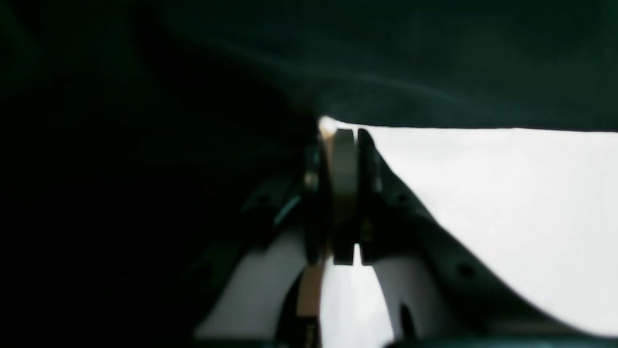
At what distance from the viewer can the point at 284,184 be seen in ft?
0.304

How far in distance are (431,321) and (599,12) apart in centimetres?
20.7

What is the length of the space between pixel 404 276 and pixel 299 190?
0.115ft

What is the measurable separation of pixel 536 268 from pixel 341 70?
15.6 centimetres

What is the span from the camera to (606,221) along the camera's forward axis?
0.171m

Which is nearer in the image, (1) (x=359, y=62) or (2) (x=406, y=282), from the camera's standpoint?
(2) (x=406, y=282)

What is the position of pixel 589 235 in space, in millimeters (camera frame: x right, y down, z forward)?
(162, 36, 172)

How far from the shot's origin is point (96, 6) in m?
0.148

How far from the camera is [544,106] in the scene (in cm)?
16.0

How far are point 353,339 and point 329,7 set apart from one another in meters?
0.173

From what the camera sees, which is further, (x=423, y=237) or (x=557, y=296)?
(x=557, y=296)

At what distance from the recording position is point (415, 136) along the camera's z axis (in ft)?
0.521

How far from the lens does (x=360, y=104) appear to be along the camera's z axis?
15.6 centimetres

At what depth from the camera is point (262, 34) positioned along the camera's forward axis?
15.2cm

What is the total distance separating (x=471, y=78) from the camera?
0.158 m

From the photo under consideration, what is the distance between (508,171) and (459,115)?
4.6 cm

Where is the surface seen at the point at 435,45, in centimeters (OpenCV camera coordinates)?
(6.5, -6.5, 15.7)

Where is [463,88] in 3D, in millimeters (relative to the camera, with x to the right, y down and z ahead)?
(79, -44, 158)

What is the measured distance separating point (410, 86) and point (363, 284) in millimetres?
107

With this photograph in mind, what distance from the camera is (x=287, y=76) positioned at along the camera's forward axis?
0.152 meters

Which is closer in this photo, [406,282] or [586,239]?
[406,282]
